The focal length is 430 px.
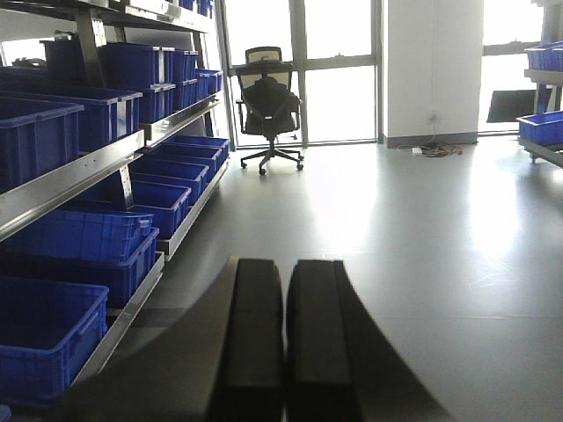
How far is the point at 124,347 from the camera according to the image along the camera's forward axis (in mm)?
1623

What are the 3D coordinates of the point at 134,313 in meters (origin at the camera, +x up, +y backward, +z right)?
(-0.434, -1.540, -0.487)

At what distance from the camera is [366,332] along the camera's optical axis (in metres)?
0.09

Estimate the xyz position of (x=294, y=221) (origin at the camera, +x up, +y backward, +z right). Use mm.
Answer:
(-192, -2734, 140)

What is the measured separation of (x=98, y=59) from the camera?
5.565ft

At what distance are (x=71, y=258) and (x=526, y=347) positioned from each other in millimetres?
1561

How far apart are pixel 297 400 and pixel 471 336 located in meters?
1.71

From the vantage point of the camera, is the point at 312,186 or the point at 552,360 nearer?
the point at 552,360

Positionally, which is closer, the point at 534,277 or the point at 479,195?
the point at 534,277

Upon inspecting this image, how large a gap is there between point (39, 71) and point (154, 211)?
775 millimetres

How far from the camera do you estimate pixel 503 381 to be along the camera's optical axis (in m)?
1.35

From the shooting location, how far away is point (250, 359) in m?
0.08

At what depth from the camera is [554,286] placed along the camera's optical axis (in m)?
1.83

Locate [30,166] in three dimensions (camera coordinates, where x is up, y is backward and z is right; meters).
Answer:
(0.056, -1.015, -0.561)

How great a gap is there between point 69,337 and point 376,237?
5.642 feet

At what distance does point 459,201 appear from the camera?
2.88m

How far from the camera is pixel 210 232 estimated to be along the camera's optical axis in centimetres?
264.6

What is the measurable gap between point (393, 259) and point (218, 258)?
0.90 meters

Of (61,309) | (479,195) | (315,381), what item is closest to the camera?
(315,381)

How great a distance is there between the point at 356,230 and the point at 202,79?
1.34 metres

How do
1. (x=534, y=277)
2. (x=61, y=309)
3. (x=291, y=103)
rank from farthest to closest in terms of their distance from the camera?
(x=291, y=103), (x=534, y=277), (x=61, y=309)

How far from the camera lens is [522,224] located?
8.072 ft

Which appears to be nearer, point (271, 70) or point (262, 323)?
point (262, 323)
